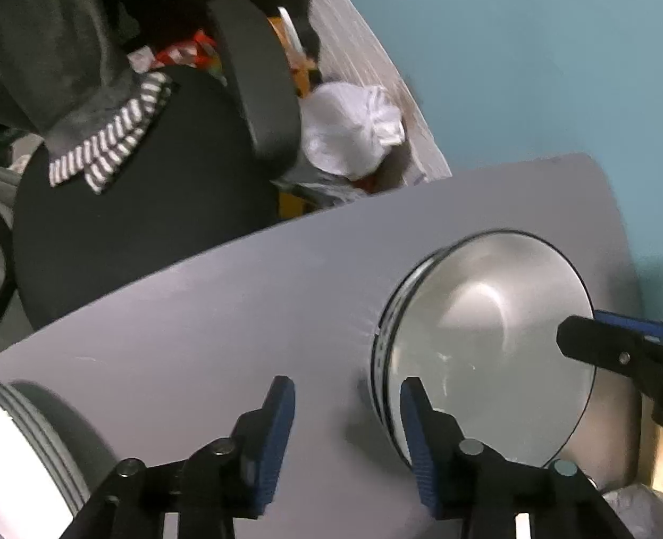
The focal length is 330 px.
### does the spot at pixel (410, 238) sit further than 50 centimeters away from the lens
no

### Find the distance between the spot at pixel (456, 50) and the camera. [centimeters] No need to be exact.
36 centimeters

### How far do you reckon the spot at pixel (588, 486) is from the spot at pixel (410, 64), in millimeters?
612 millimeters

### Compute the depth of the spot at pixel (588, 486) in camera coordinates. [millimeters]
47 millimeters

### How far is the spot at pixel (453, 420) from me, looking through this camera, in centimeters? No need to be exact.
8 centimeters

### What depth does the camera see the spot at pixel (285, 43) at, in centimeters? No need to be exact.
58 centimeters

